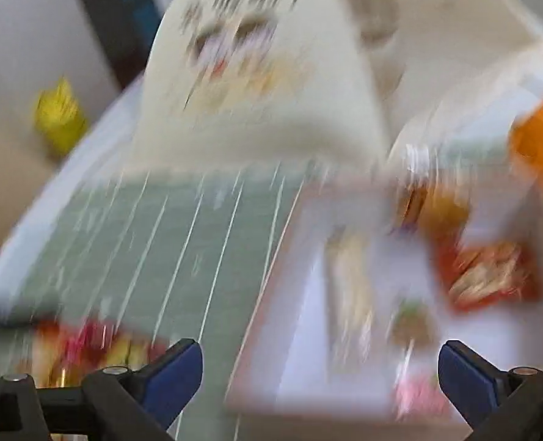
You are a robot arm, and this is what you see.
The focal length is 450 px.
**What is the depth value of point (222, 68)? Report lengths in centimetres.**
Roughly 51.2 centimetres from the viewpoint.

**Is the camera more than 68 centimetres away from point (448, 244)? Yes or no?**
No.

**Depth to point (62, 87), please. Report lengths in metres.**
2.345 metres from the camera.

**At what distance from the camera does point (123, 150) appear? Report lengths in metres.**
Its depth is about 0.677 metres.

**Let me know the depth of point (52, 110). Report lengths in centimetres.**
That's 225.9 centimetres.

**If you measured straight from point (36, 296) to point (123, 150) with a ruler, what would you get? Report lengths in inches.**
Looks like 11.4 inches.

